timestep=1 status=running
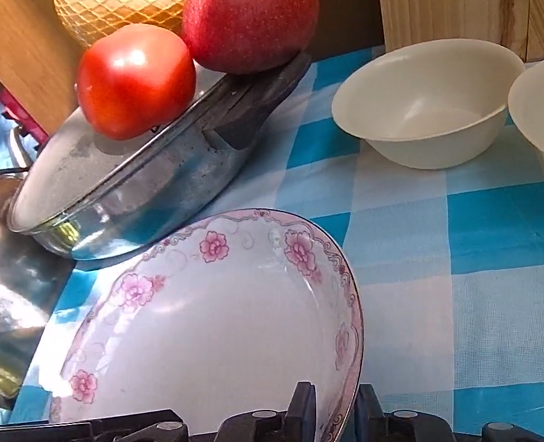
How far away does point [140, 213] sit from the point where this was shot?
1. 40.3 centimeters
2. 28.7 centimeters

2. 28.7 centimeters

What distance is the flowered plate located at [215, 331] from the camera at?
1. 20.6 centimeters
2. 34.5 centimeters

1. 20.6 centimeters

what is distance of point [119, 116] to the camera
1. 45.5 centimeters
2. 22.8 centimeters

2. 22.8 centimeters

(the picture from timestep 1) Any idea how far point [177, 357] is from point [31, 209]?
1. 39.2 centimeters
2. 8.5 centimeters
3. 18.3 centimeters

3. 18.3 centimeters

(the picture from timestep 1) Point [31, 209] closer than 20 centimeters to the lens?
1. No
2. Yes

1. No

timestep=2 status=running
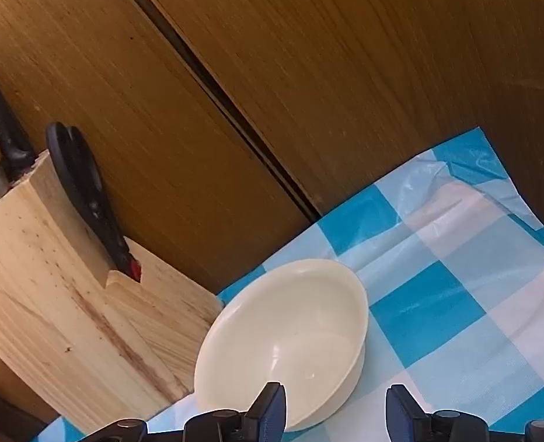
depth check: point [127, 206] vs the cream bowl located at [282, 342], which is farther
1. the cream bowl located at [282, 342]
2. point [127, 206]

2. point [127, 206]

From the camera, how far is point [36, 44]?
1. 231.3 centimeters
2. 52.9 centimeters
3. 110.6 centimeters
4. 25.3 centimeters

4. 25.3 centimeters

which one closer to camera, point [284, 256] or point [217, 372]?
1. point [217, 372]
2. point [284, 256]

1. point [217, 372]

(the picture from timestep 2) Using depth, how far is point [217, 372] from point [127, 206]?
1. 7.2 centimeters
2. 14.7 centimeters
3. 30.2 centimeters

2. 14.7 centimeters

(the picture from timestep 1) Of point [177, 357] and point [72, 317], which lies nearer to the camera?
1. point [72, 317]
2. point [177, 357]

2. point [177, 357]

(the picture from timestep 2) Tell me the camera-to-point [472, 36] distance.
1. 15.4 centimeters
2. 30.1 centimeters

2. 30.1 centimeters

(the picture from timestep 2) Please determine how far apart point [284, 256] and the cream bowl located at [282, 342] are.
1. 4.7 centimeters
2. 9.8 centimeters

2. 9.8 centimeters

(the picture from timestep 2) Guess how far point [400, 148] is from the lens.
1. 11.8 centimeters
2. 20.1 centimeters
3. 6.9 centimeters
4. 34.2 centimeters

4. 34.2 centimeters

